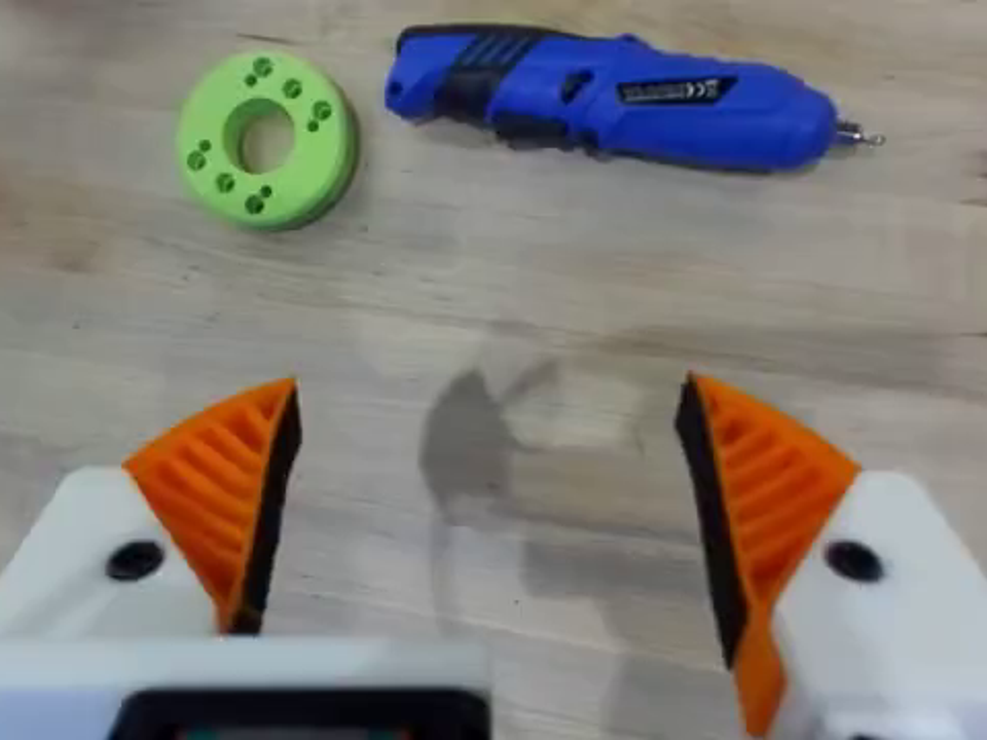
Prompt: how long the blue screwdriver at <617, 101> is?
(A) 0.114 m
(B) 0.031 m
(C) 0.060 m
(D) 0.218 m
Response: (D)

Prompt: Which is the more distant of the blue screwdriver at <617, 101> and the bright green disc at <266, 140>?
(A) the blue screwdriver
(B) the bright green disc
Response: (B)

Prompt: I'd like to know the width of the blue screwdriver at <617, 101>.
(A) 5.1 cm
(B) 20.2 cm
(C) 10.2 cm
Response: (A)

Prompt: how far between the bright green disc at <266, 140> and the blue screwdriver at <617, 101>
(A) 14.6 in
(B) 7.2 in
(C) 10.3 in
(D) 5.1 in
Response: (B)

